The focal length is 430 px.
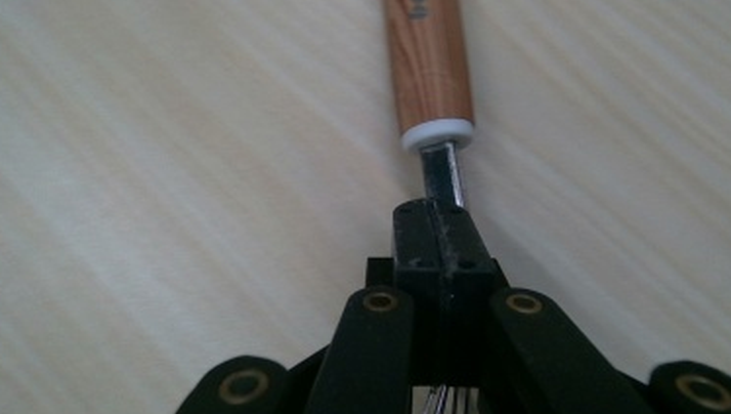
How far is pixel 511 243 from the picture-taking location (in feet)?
0.421

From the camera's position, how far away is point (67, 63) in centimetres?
14.1

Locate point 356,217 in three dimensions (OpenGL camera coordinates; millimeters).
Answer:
(-2, -3, -131)

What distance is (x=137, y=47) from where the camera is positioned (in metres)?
0.142

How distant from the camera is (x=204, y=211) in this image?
5.18 inches

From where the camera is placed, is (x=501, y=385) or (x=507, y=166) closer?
(x=501, y=385)

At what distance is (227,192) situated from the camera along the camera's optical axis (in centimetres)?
13.3

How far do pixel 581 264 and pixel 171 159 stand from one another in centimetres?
13.1

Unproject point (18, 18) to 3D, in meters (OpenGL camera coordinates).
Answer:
(-0.114, 0.062, -0.144)

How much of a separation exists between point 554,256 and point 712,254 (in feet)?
0.164

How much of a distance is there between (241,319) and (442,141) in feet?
0.252

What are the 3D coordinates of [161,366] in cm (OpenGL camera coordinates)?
(-5.8, -4.5, -12.3)

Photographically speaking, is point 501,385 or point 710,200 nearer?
point 501,385

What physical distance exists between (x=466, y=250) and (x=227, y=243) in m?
0.078

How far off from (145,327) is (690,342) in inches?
6.30

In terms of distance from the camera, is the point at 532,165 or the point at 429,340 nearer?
the point at 429,340

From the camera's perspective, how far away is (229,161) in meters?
0.134

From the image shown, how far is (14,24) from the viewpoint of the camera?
143 millimetres

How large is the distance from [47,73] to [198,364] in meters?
0.105

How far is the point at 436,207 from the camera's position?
0.319 feet

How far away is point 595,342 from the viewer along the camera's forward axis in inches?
4.83
